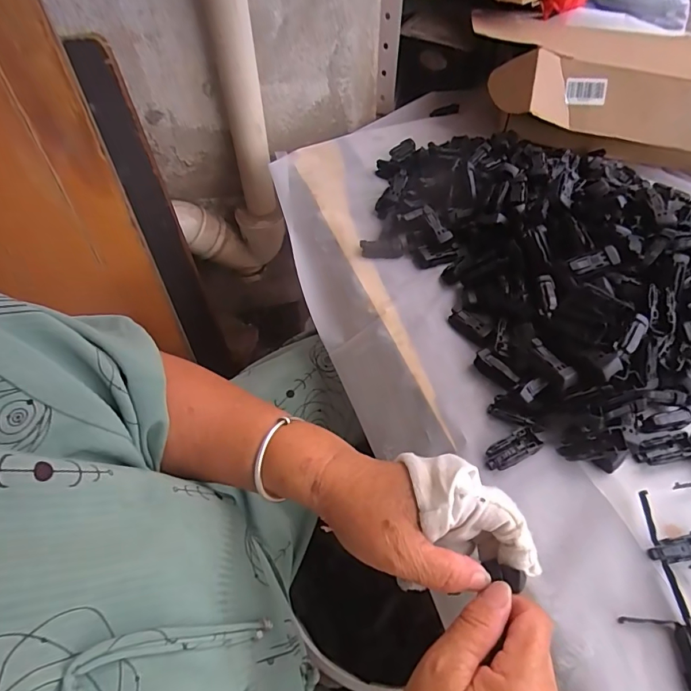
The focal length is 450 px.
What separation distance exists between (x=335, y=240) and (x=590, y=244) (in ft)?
0.90

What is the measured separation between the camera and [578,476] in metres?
0.35

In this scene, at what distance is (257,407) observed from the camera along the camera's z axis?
12.66 inches

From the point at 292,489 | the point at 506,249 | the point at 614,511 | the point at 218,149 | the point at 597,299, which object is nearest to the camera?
the point at 292,489

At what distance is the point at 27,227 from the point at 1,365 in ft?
1.64

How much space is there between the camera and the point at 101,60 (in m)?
0.54

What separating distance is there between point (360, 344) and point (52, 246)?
0.46 m

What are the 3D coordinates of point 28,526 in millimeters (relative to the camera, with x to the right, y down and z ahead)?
(-133, 76, 201)

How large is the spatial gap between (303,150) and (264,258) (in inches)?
9.49

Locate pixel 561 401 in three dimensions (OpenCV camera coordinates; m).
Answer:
(0.184, 0.047, 0.366)

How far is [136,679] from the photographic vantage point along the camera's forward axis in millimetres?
203

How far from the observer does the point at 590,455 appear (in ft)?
1.13

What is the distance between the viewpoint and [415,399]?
0.40m

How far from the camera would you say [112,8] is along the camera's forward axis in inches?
20.49

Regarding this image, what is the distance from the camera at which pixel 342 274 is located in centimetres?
50.3

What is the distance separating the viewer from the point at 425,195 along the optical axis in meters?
0.52

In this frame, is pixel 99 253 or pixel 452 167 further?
pixel 99 253

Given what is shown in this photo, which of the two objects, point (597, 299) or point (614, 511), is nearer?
point (614, 511)

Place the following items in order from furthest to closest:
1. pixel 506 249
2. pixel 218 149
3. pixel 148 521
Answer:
pixel 218 149
pixel 506 249
pixel 148 521

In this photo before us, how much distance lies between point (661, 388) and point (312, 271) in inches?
14.54

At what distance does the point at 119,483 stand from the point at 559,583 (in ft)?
0.96

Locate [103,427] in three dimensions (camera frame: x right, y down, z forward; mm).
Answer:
(-139, 47, 272)
